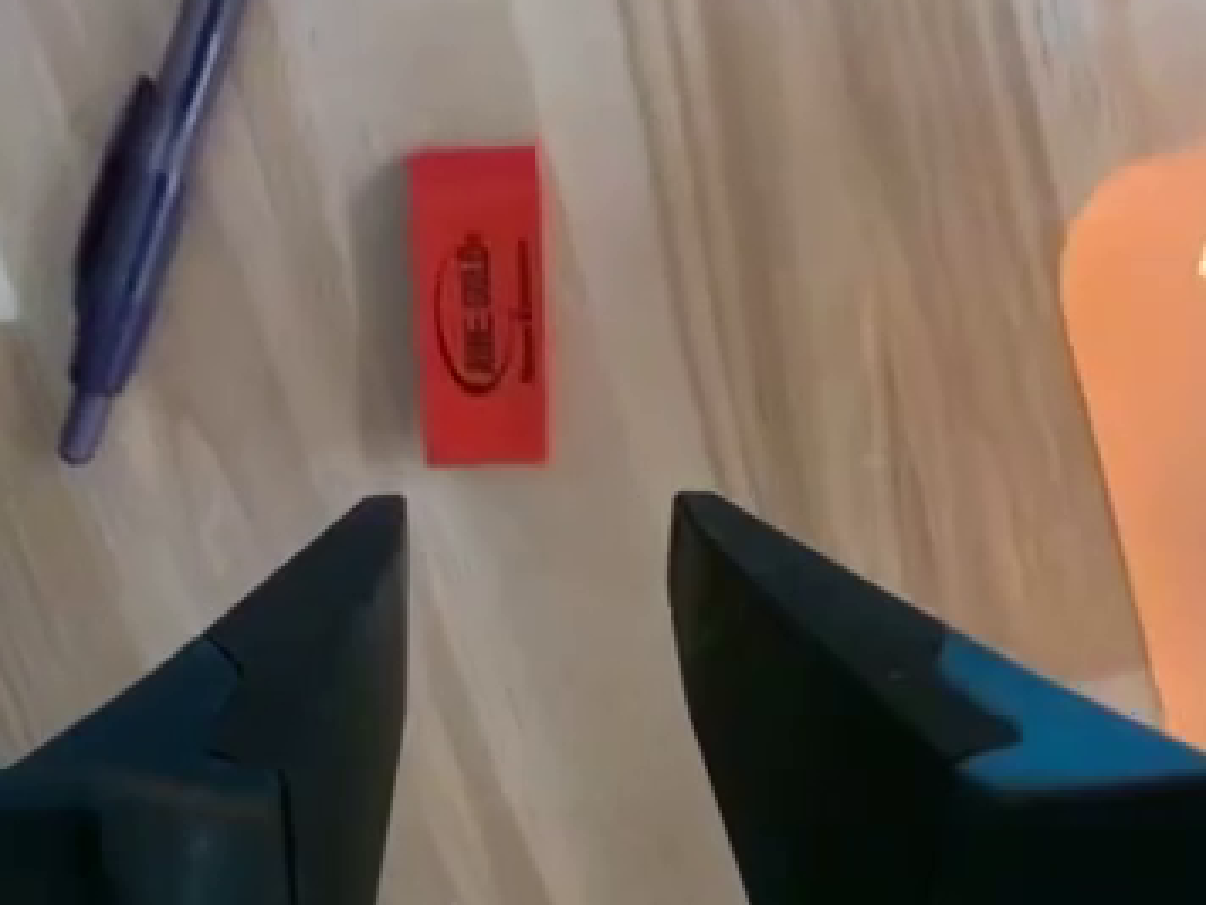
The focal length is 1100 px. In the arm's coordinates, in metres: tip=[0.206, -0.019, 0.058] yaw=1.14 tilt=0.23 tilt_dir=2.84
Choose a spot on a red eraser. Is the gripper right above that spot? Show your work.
Red eraser: at (475, 184)
Spot straight below the gripper: (528, 416)
Offset right in the image ≈ -0.009 m
Offset up in the image ≈ 0.036 m
Image right, in the arm's axes = (cos(yaw), sin(yaw)) = (cos(1.14), sin(1.14)) = (0.418, 0.909)
Image up, in the arm's axes = (-sin(yaw), cos(yaw)) = (-0.909, 0.418)
Move = offset right × image right + offset up × image up = -0.009 × (0.418, 0.909) + 0.036 × (-0.909, 0.418) = (-0.036, 0.007) m
Target = tip + move = (0.206, -0.019) + (-0.036, 0.007) = (0.170, -0.012) m
Length of the move = √((-0.036)² + 0.007²) = 0.037 m
Lined up (within 0.02 m)? 0.037 ≥ 0.02, so no
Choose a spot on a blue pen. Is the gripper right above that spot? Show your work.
Blue pen: at (137, 208)
Spot straight below the gripper: (528, 416)
Offset right in the image ≈ -0.060 m
Offset up in the image ≈ 0.032 m
Image right, in the arm's axes = (cos(yaw), sin(yaw)) = (cos(1.14), sin(1.14)) = (0.418, 0.909)
Image up, in the arm's axes = (-sin(yaw), cos(yaw)) = (-0.909, 0.418)
Move = offset right × image right + offset up × image up = -0.060 × (0.418, 0.909) + 0.032 × (-0.909, 0.418) = (-0.054, -0.041) m
Target = tip + move = (0.206, -0.019) + (-0.054, -0.041) = (0.152, -0.060) m
Length of the move = √((-0.054)² + (-0.041)²) = 0.068 m
Lined up (within 0.02 m)? 0.068 ≥ 0.02, so no
